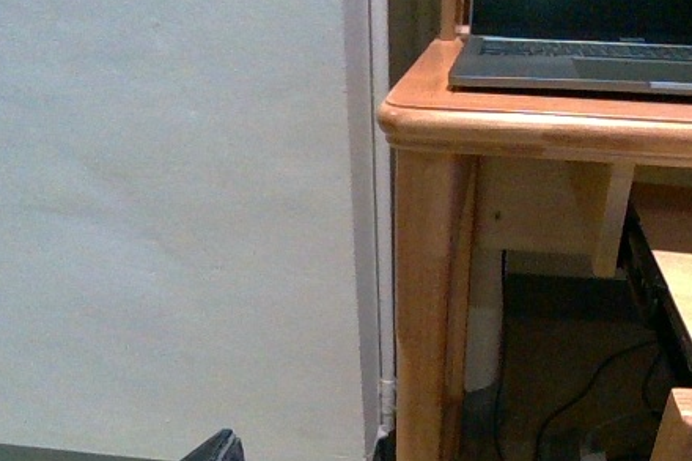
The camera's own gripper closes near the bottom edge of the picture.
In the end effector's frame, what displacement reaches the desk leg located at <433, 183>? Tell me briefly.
Go 0.9 cm left, 4.7 cm down and 30.1 cm forward.
